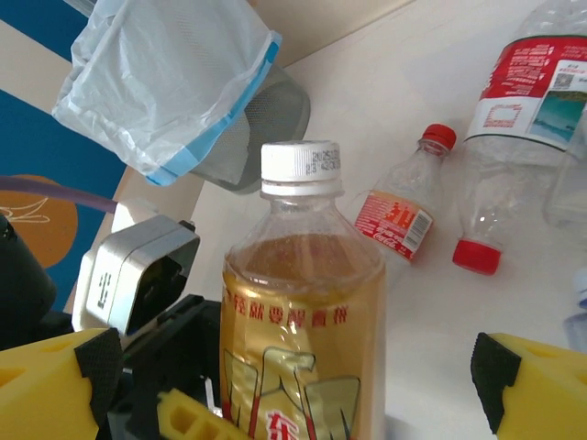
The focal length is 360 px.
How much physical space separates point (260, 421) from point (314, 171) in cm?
9.6

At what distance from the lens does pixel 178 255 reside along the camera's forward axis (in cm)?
16.2

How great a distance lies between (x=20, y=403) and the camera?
62mm

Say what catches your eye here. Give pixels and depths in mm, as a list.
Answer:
- small red-cap bottle (404,206): 303 mm
- white cap (300,165): 127 mm
- larger red-label bottle (527,91): 271 mm

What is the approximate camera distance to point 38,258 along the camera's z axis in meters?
0.602

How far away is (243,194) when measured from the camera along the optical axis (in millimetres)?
603

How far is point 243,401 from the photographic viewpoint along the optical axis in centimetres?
13.7

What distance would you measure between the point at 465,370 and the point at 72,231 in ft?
2.120

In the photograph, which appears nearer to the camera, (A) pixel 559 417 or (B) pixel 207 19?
(A) pixel 559 417

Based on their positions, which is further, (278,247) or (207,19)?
(207,19)

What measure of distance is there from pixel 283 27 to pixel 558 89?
0.485 m

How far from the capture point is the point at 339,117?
1.649 feet

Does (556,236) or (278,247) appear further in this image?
(556,236)

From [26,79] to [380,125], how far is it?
590mm

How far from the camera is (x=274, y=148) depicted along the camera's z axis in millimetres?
131

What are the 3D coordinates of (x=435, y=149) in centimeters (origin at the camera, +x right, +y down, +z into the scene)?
(13.2, -6.5, 33.1)

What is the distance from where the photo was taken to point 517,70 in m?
0.282

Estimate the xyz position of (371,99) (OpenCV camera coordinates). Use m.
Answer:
(0.105, -0.158, 0.470)
